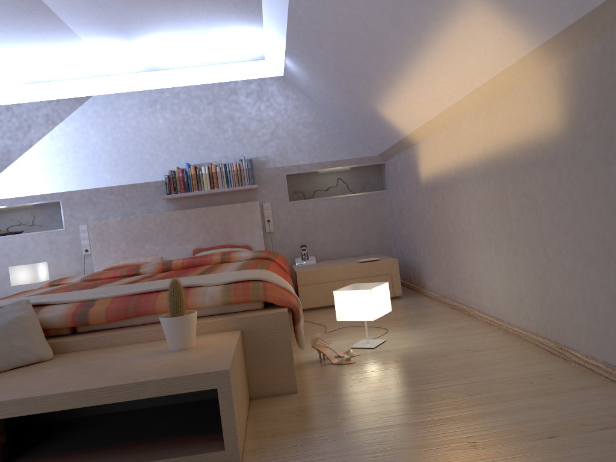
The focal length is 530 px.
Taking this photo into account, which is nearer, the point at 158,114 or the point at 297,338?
the point at 297,338

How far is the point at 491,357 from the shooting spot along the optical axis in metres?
2.47

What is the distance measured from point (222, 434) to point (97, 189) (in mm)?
4003

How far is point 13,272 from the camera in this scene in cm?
464

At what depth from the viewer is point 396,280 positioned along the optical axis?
446cm

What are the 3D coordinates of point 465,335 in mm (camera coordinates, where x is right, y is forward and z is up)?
(869, 2948, -577)

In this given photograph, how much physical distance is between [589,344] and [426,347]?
84cm

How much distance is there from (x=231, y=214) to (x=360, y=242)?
4.29 ft

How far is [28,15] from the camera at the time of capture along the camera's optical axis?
12.1 ft

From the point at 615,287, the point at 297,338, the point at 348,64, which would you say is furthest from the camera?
the point at 348,64

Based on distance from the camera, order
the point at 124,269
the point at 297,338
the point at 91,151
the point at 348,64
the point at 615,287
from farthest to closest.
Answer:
the point at 91,151
the point at 124,269
the point at 348,64
the point at 297,338
the point at 615,287

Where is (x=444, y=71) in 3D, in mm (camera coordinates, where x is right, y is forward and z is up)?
(731, 2860, 856)

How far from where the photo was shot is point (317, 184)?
5.65 meters

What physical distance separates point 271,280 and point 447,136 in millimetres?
1703

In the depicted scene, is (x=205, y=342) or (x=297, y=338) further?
(x=297, y=338)

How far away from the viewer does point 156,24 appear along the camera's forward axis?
4117 mm

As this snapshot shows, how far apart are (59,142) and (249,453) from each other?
4388 millimetres

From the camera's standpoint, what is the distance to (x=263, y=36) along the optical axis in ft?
15.2

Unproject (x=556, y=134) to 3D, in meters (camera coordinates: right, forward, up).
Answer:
(1.03, 2.20, 0.40)

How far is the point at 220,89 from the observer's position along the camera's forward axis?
17.3ft

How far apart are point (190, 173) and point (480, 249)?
2.94 meters

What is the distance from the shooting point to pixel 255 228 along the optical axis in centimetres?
521

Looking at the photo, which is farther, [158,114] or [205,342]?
[158,114]
